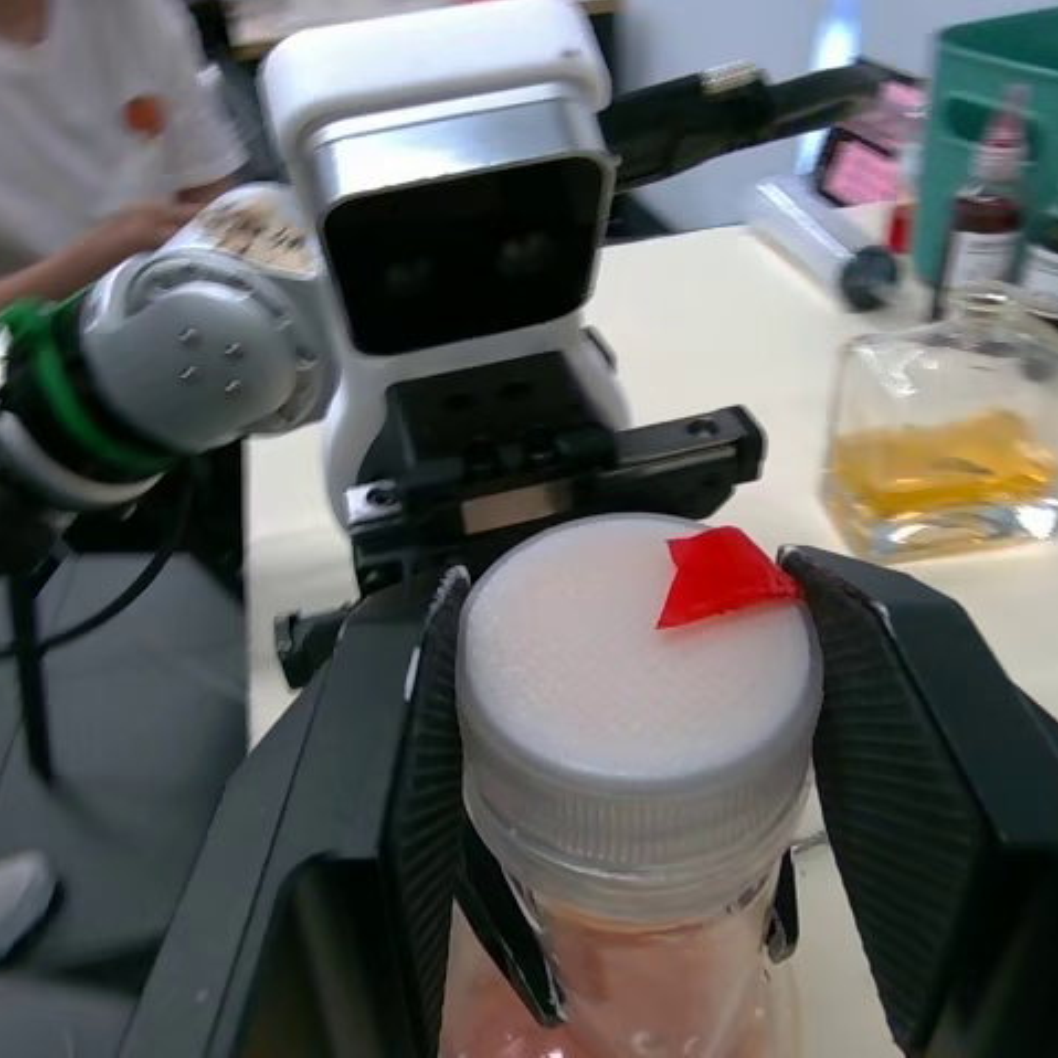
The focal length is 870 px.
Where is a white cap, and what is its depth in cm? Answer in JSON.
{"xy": [639, 754], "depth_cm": 7.7}
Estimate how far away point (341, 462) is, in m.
0.16
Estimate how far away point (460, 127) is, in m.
0.11
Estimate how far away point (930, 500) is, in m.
0.37
